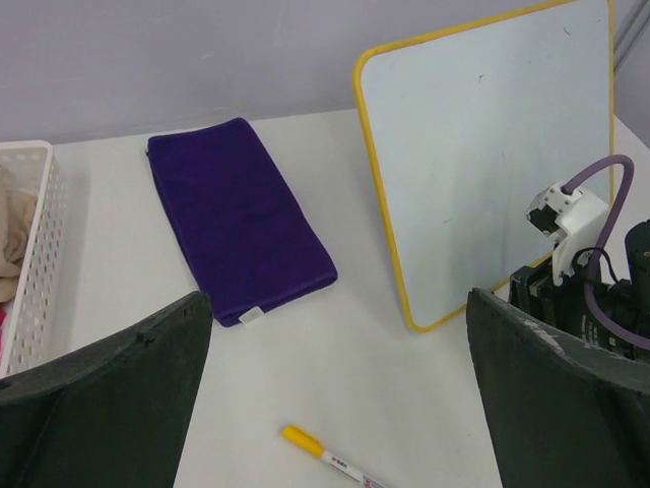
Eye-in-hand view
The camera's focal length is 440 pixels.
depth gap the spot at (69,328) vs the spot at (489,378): 0.337 m
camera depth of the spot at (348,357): 0.460 m
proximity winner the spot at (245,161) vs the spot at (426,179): the spot at (426,179)
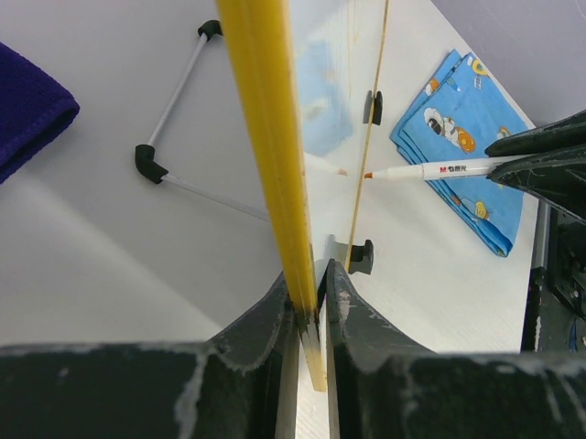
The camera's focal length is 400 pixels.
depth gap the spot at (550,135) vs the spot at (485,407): 0.180 m
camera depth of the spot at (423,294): 0.332 m
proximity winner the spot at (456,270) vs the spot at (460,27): the spot at (456,270)
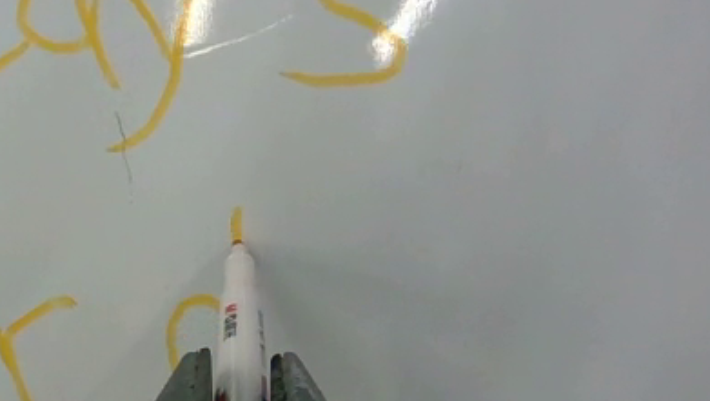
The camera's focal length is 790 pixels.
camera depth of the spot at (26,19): 0.198 m
